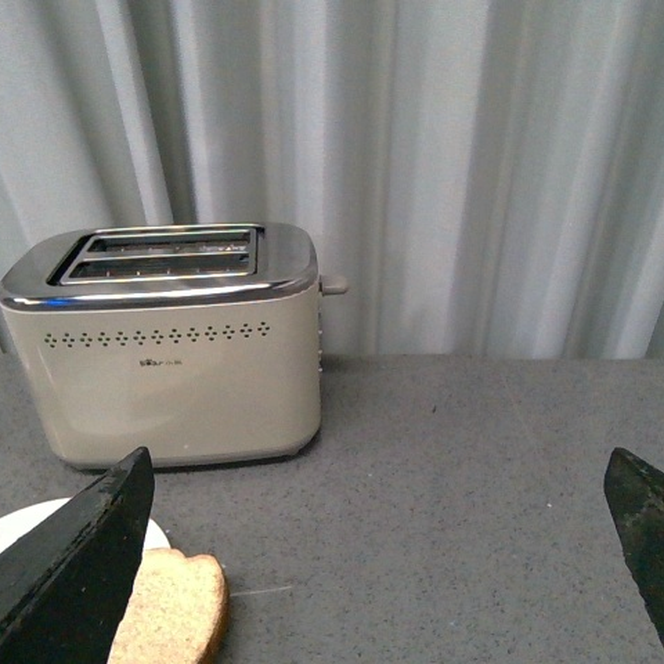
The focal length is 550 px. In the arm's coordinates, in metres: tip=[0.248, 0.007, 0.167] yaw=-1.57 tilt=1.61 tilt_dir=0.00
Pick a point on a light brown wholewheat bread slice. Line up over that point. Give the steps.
Light brown wholewheat bread slice: pixel (173, 623)
Spot straight below the gripper: below the picture
Gap right in the picture ≈ -0.108 m
Gap up in the picture ≈ 0.139 m
Picture right, in the arm's axes = (cos(yaw), sin(yaw)) = (cos(-1.57), sin(-1.57)) = (0.001, -1.000)
Picture up, in the arm's axes = (-sin(yaw), cos(yaw)) = (1.000, 0.001)
Move = gap right × picture right + gap up × picture up = -0.108 × (0.001, -1.000) + 0.139 × (1.000, 0.001) = (0.139, 0.108) m
New position = tip + move = (0.248, 0.007) + (0.139, 0.108) = (0.387, 0.115) m
Distance to move = √(0.139² + 0.108²) = 0.176 m
Lined up before the move (within 0.02 m)? 0.176 ≥ 0.02, so no
